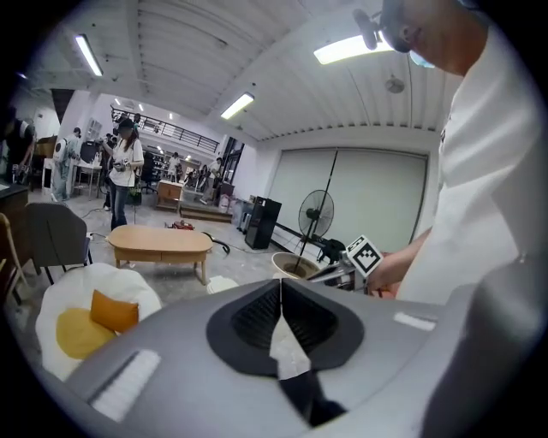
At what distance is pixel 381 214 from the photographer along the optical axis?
1854 millimetres

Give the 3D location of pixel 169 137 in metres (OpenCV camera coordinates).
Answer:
(-5.879, -4.420, 5.234)

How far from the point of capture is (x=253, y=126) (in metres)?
3.137

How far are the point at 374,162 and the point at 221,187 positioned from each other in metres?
4.334

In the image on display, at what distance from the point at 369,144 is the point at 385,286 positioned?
8.697ft

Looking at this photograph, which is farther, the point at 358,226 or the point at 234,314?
the point at 358,226

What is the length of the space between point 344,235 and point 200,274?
239.8 cm

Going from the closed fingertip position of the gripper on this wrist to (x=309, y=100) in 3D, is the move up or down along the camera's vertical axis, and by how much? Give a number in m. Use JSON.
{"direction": "up", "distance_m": 2.069}

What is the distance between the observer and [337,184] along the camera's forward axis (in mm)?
2460

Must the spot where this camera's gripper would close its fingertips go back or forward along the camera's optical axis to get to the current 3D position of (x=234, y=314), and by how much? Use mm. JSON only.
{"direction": "back", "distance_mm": 49}

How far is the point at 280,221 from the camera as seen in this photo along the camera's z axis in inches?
135.71

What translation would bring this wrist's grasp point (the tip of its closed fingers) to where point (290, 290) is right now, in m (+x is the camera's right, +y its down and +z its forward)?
(0.004, 0.007, -0.012)

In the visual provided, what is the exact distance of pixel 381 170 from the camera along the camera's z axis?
1876 millimetres

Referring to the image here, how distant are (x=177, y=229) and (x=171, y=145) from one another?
752.9 centimetres

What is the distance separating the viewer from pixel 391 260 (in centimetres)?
24.8

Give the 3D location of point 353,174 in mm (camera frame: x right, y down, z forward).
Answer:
(1515, -830, 2249)

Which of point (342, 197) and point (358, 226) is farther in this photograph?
point (342, 197)

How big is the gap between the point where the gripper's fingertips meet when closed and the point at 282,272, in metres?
1.177

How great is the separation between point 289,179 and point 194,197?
3.407m

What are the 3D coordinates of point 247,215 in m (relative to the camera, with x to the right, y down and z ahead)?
(-0.686, -0.051, 3.135)

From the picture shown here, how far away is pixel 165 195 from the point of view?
267.3 centimetres

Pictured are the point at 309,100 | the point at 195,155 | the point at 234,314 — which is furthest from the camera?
the point at 195,155

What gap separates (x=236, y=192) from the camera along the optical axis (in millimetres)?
4988

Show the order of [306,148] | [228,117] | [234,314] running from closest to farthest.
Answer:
[234,314]
[228,117]
[306,148]

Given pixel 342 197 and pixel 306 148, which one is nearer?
pixel 342 197

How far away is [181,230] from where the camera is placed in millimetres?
1281

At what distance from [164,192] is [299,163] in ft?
11.574
